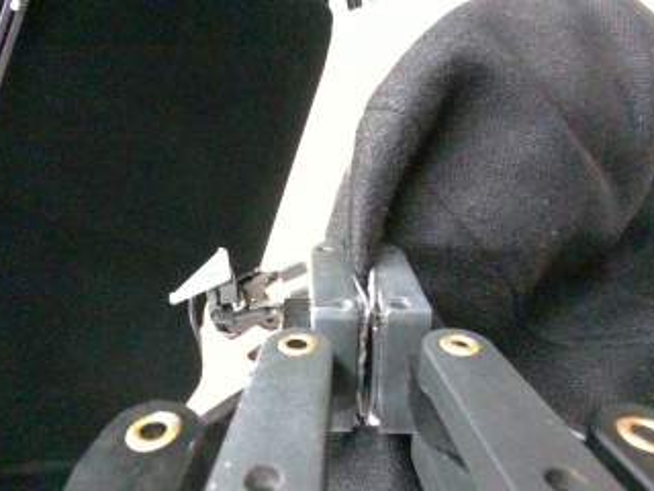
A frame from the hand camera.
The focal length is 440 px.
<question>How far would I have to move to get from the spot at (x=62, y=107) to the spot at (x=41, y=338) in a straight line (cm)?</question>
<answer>~62.7 cm.</answer>
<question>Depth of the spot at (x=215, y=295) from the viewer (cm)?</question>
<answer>~52.9 cm.</answer>
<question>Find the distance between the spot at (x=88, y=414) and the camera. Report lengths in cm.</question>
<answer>~132.5 cm.</answer>
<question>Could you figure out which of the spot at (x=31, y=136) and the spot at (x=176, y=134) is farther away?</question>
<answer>The spot at (x=176, y=134).</answer>
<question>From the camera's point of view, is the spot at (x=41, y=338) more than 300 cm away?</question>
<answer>No.</answer>
